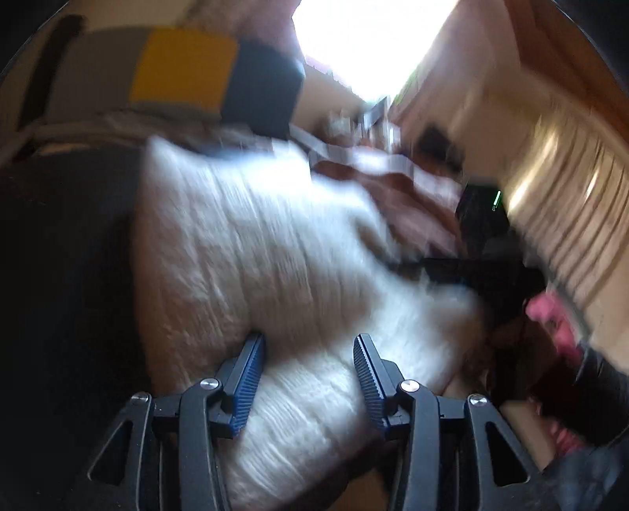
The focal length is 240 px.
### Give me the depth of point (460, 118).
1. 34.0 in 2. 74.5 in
2

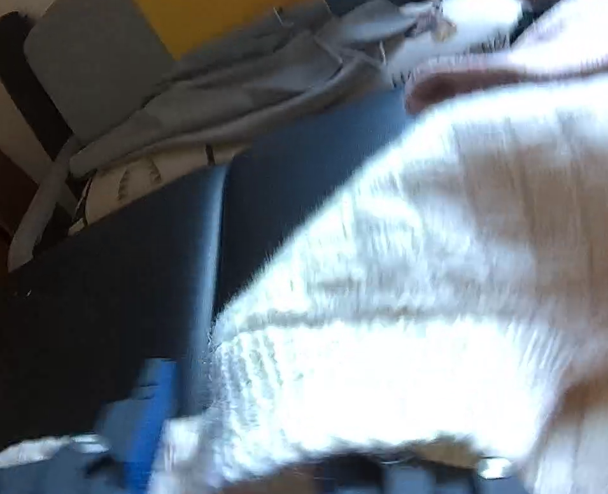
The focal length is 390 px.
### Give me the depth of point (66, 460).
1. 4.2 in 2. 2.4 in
2

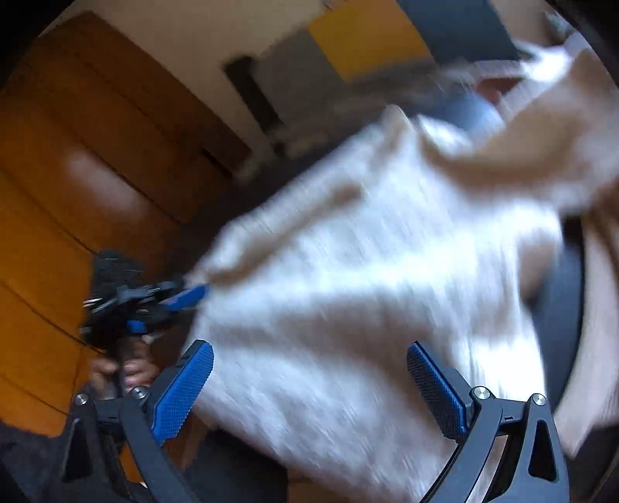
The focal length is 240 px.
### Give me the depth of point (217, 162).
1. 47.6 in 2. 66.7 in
1

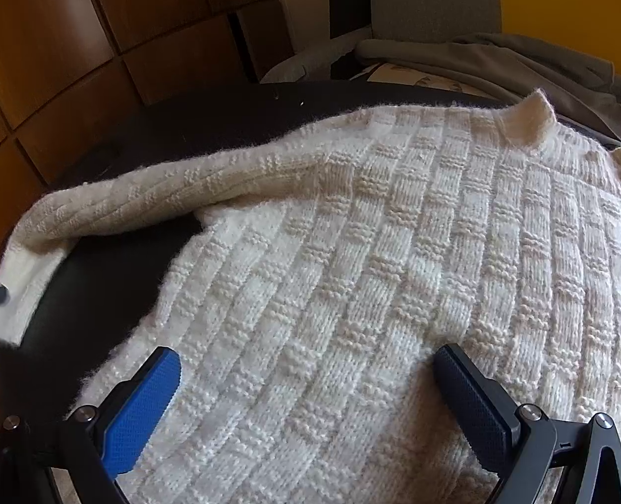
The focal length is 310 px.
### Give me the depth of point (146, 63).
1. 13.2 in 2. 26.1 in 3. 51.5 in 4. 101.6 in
2

